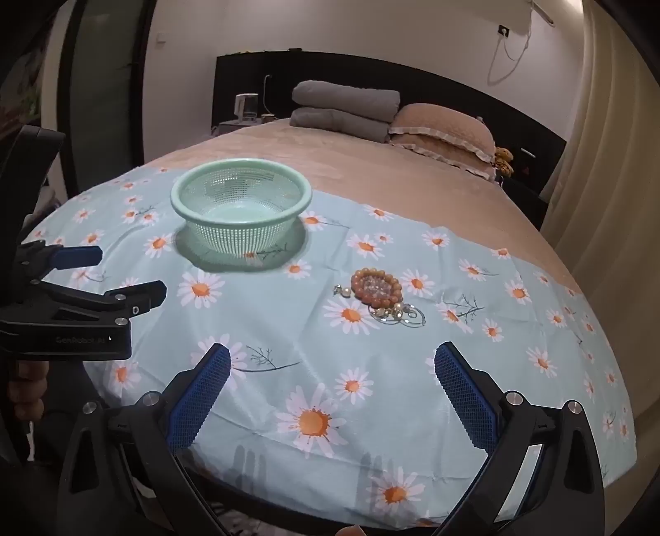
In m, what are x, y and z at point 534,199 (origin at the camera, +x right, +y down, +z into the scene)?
(1.422, -0.518, 1.264)

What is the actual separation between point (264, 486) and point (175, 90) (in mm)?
2344

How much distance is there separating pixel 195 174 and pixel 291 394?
35.7 cm

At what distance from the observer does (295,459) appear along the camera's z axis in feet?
0.57

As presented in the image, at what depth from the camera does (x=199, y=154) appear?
70.8 centimetres

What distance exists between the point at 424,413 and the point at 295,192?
364mm

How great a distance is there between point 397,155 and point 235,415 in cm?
119.7

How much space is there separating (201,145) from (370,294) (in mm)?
895

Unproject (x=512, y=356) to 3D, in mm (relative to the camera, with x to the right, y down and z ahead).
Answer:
(254, 112, 268)

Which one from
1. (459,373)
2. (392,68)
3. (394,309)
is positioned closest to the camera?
(459,373)

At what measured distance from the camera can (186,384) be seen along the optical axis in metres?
0.07

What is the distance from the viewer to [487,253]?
466mm

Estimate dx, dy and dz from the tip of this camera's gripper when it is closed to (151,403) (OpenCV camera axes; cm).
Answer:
(-5.9, 0.5, -7.0)

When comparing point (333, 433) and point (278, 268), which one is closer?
point (333, 433)

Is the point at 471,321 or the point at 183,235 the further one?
the point at 183,235

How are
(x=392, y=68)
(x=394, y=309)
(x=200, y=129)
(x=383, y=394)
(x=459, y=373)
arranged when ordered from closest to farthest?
1. (x=459, y=373)
2. (x=383, y=394)
3. (x=394, y=309)
4. (x=392, y=68)
5. (x=200, y=129)

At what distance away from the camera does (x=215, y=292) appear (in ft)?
0.92

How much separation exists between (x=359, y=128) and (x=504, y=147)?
1.12 metres

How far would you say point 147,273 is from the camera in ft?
0.92

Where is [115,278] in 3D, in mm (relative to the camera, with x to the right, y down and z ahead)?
(-300, 6, 263)

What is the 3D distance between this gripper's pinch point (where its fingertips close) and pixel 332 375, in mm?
114

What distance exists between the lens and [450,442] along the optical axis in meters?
0.19

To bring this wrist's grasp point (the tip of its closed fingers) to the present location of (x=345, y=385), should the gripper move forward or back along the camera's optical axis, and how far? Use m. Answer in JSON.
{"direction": "forward", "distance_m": 0.091}

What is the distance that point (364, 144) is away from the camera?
1.15m

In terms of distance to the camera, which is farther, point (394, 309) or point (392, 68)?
point (392, 68)

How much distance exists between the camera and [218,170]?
0.39m

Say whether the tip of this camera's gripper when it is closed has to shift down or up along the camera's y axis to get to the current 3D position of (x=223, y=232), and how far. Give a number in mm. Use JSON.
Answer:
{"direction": "up", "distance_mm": 89}
